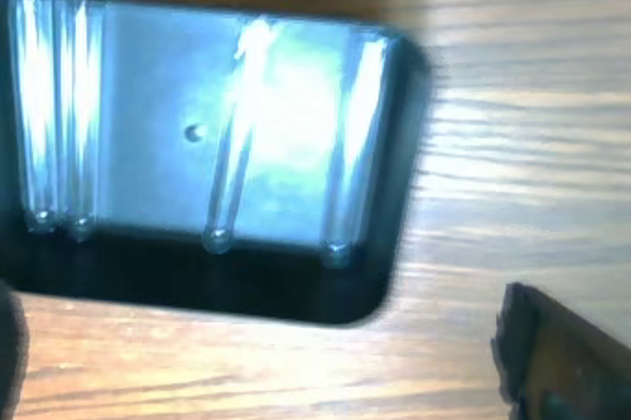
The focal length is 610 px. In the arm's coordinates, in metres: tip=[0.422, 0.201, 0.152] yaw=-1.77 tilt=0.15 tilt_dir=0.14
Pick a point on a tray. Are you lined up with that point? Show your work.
Tray: at (168, 280)
Where the gripper would land: (284, 69)
Offset right in the picture ≈ -0.047 m
Offset up in the picture ≈ -0.093 m
Picture right, in the arm's axes = (cos(yaw), sin(yaw)) = (cos(-1.77), sin(-1.77)) = (-0.198, -0.980)
Picture up, in the arm's axes = (-sin(yaw), cos(yaw)) = (0.980, -0.198)
Move = offset right × picture right + offset up × picture up = -0.047 × (-0.198, -0.980) + (-0.093) × (0.980, -0.198) = (-0.082, 0.064) m
Target = tip + move = (0.422, 0.201) + (-0.082, 0.064) = (0.340, 0.265) m
Distance to move = √((-0.082)² + 0.064²) = 0.104 m
Lined up (within 0.02 m)? 0.104 ≥ 0.02, so no
